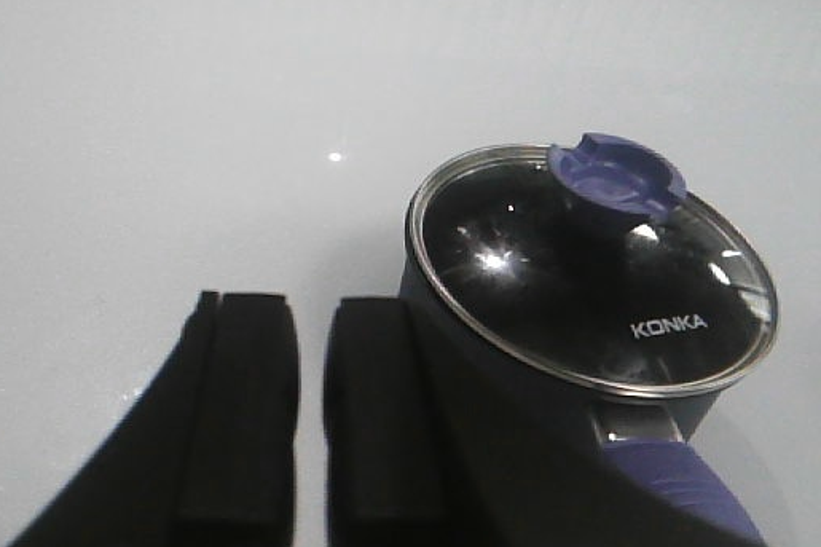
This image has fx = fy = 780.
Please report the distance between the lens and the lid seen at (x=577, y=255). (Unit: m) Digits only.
0.35
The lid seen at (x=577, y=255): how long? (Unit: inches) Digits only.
7
